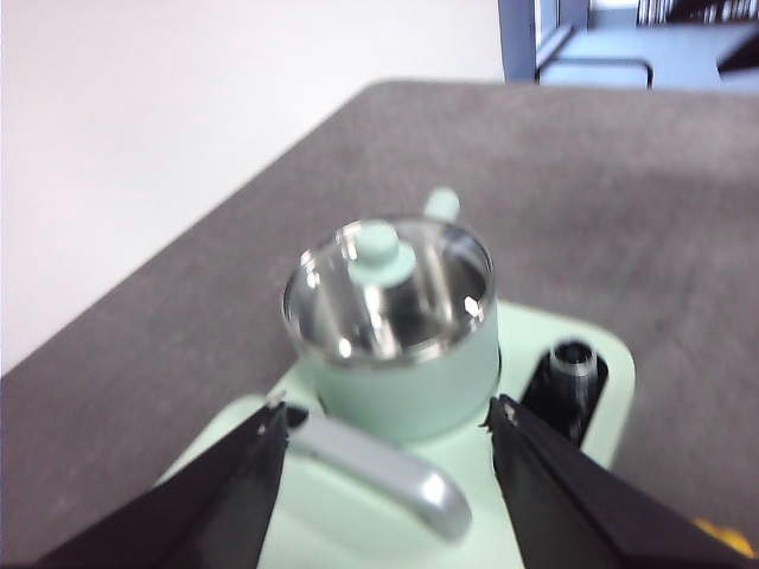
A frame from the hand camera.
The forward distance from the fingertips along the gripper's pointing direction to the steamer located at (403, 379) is 0.197 metres.
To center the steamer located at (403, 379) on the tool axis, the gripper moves 0.009 metres right and 0.107 metres down.
